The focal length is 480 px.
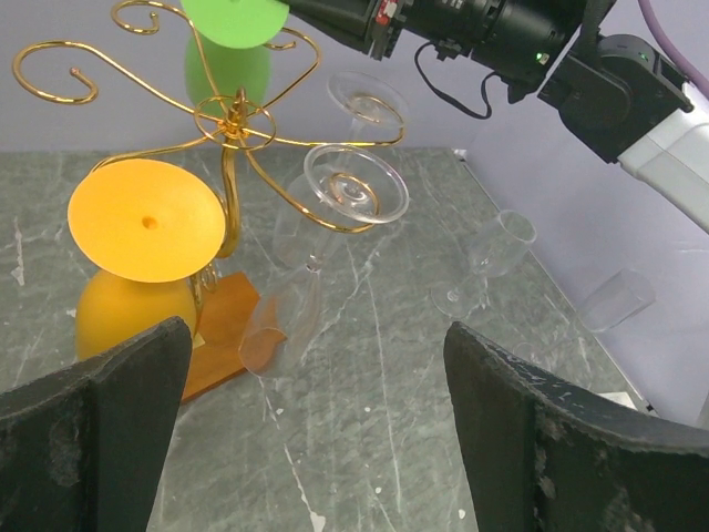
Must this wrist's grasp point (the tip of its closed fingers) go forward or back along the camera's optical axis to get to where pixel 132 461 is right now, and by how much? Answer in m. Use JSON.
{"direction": "back", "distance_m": 0.045}

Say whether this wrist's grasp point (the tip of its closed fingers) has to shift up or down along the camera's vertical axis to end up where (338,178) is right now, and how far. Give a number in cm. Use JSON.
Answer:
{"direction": "up", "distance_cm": 7.2}

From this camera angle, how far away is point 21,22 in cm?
51.9

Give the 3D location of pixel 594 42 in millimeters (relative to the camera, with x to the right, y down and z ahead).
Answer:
(155, -145, 315)

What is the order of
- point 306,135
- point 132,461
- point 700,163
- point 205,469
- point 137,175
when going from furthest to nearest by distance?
1. point 306,135
2. point 205,469
3. point 700,163
4. point 137,175
5. point 132,461

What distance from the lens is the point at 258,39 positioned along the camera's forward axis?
0.331m

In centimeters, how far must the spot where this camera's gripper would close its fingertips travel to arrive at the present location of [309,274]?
20.5

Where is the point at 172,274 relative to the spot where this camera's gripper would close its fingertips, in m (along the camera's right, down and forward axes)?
(-0.077, -0.014, 0.080)

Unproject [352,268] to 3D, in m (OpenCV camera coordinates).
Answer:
(-0.003, 0.004, 0.730)

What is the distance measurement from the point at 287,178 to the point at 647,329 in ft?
2.168

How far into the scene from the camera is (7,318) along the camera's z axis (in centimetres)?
49.1

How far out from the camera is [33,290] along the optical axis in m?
0.520

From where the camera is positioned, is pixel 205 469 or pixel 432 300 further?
pixel 432 300

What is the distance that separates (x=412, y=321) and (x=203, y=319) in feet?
0.997

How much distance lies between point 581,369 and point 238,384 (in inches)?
21.88

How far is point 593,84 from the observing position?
31.9 cm

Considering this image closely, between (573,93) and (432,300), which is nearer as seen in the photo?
(573,93)

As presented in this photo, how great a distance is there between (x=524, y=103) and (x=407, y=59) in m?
0.295

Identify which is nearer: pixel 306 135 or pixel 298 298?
pixel 298 298

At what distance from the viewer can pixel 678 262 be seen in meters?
0.770

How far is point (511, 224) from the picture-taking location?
0.649 meters

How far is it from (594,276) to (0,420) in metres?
0.959

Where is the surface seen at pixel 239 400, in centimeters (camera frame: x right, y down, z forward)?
(-13.1, 15.3, 53.7)

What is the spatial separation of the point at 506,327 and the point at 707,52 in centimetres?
49.1

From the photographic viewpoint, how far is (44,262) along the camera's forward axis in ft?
1.790

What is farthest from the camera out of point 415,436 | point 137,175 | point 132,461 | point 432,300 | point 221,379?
point 432,300

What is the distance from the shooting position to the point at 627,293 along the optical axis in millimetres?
612
